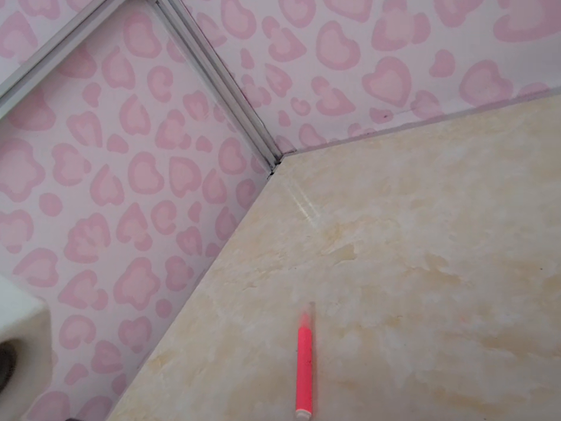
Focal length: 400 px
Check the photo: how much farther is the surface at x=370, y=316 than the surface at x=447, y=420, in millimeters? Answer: 109
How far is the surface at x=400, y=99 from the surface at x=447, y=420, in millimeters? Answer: 455
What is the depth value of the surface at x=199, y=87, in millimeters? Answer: 780
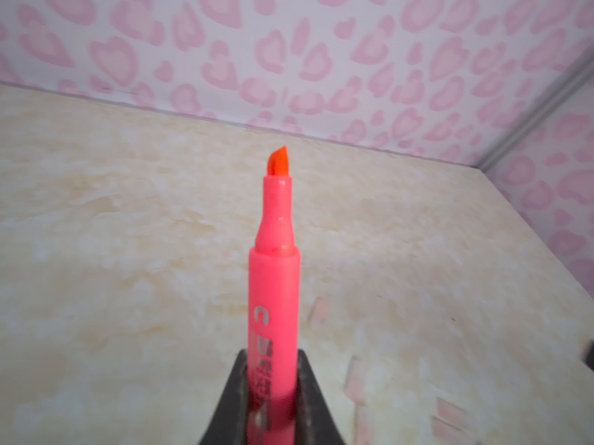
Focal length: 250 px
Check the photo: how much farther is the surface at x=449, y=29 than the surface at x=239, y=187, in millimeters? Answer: 98
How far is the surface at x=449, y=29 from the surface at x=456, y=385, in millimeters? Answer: 546
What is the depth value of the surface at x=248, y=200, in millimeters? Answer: 384
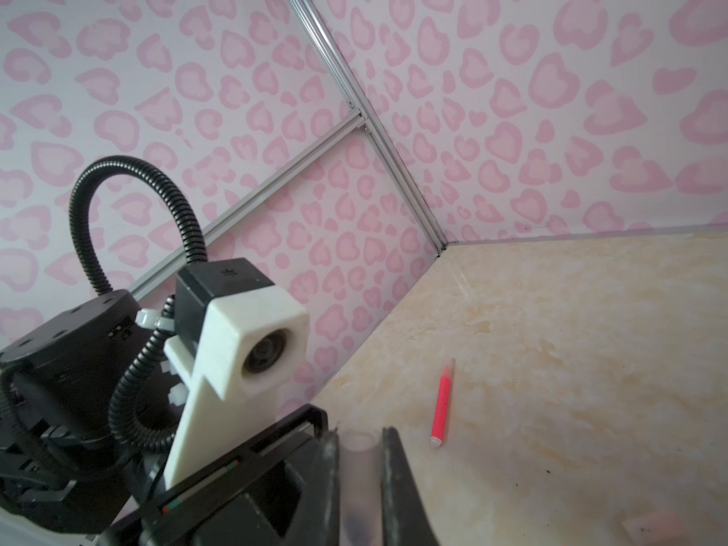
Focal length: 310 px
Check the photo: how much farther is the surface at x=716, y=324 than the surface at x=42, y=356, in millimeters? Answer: 188
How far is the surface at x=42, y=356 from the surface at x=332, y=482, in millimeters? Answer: 157
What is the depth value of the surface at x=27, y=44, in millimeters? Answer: 508
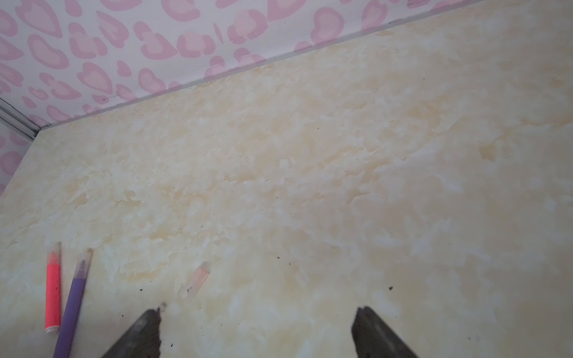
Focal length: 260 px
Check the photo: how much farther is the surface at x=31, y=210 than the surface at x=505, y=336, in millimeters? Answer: 213
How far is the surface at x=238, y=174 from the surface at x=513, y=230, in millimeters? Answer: 297
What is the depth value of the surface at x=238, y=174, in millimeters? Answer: 363
